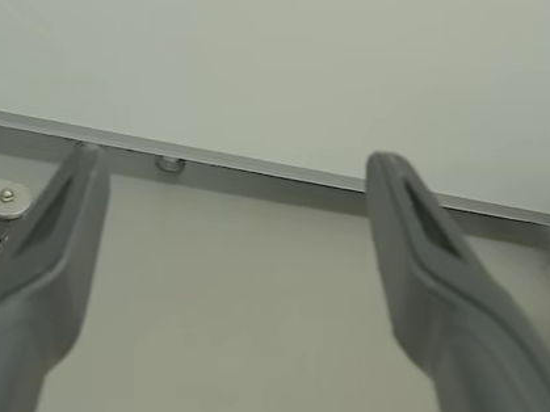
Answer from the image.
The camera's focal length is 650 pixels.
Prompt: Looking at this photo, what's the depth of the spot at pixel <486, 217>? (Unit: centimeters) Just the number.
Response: 94.5

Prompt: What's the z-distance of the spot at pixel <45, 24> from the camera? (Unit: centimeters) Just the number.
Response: 61.5

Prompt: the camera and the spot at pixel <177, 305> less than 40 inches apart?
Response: Yes

